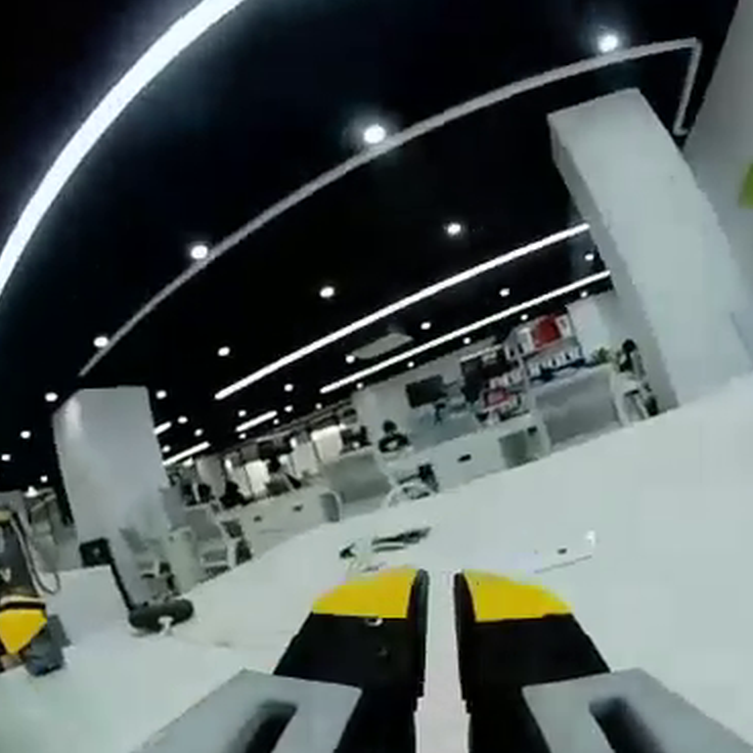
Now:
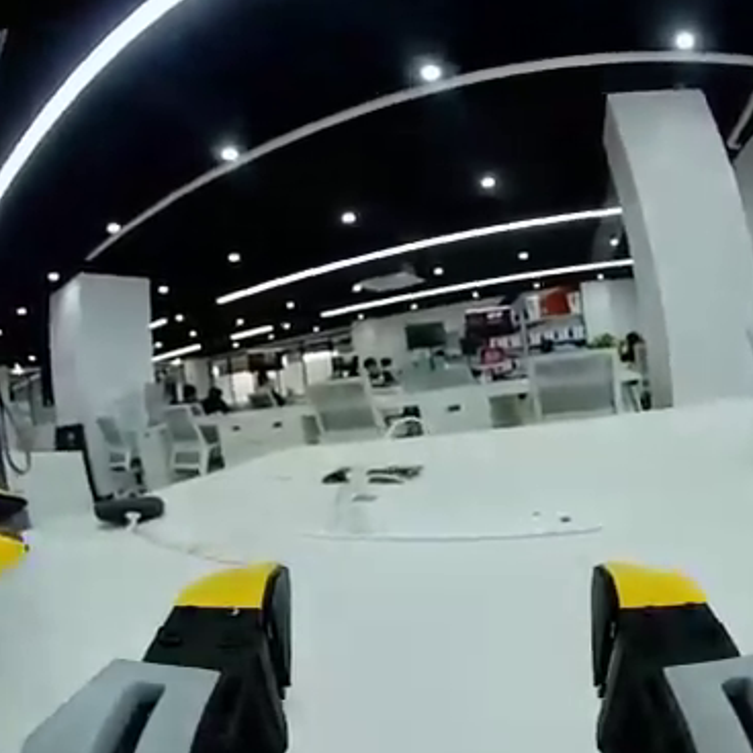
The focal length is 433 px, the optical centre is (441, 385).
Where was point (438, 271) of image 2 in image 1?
[426, 325]
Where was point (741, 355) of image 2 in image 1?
[734, 336]
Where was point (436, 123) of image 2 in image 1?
[392, 182]
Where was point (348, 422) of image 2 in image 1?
[365, 492]
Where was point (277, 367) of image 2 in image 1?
[287, 450]
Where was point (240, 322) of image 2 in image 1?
[243, 413]
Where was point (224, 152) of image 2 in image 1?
[194, 250]
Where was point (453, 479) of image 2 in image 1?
[462, 532]
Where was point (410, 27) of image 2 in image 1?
[345, 94]
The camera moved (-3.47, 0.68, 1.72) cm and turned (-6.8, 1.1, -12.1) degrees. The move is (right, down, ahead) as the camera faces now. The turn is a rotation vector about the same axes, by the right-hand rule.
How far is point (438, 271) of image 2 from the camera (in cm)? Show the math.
Same point in image 1: (426, 325)
Lens distortion: small
Without the rotation = (426, 325) rotated by (6.8, -1.1, 12.1) degrees = (436, 269)
Shift in x = 436 - 438 = -2 px, too small to triangulate
Depth by eye ≈ 482.2 cm
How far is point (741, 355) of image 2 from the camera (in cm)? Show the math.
Same point in image 1: (734, 336)
Lens distortion: too large to triangulate
Depth by eye ≈ 200.9 cm
